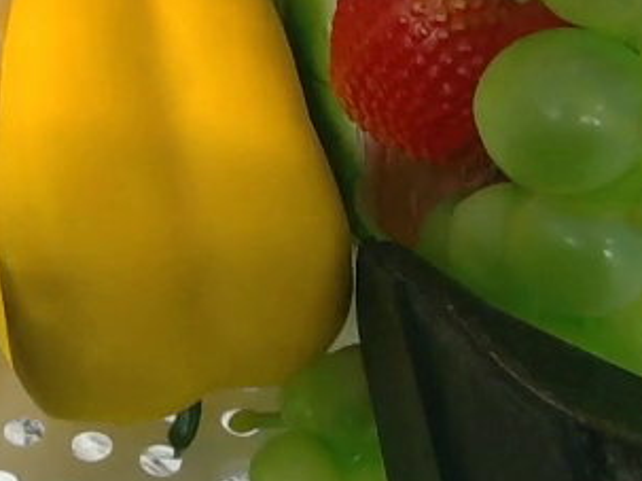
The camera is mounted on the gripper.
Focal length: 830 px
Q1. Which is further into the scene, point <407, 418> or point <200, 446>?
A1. Point <200, 446> is the farther one.

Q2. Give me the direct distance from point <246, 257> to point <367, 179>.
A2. Close to 1.1 inches.

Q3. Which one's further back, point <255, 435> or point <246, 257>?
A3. The farther one is point <255, 435>.

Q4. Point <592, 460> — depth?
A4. Its depth is about 2.7 inches.

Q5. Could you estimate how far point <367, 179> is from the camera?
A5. Estimated at 5.8 inches.

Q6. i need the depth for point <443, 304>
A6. Around 4.4 inches.

